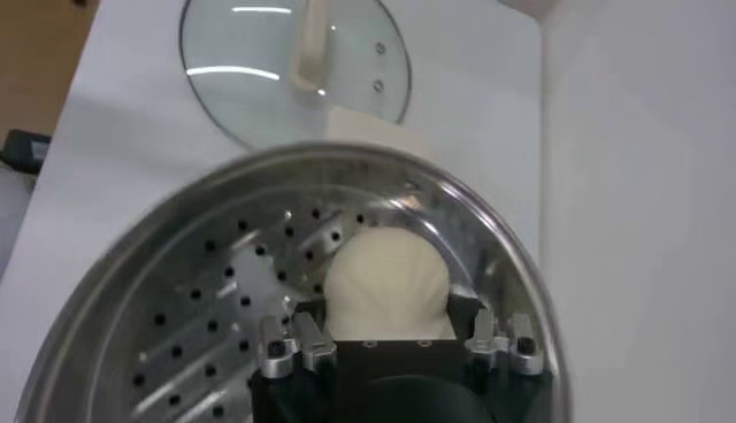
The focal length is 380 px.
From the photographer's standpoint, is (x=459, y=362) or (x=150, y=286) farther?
(x=150, y=286)

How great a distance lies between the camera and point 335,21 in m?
0.500

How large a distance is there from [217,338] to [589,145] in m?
0.521

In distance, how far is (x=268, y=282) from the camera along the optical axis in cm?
26.6

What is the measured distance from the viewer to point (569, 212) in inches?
20.83

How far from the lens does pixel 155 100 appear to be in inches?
16.09

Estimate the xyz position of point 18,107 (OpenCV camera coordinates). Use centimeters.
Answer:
(-92.6, -29.3, 98.8)

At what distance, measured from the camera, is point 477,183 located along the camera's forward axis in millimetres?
521

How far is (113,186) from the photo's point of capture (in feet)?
1.242

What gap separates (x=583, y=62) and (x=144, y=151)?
603mm

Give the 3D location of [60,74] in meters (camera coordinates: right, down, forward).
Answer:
(-0.856, -0.398, 1.033)

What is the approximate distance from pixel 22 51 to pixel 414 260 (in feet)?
4.387

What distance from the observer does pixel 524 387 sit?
0.465 feet

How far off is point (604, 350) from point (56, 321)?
507 millimetres

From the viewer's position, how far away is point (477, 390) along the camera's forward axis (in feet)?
0.459

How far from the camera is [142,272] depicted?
0.741 ft

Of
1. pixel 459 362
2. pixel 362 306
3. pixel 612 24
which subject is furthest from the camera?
pixel 612 24

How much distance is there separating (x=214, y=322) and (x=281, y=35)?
1.216 feet

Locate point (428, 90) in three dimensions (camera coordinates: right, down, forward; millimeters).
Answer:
(80, -178, 524)

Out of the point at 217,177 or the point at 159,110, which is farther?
the point at 159,110

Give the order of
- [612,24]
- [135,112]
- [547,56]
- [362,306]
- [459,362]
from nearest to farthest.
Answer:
[459,362] < [362,306] < [135,112] < [612,24] < [547,56]

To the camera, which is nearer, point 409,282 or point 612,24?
point 409,282

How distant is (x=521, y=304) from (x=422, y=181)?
0.119m
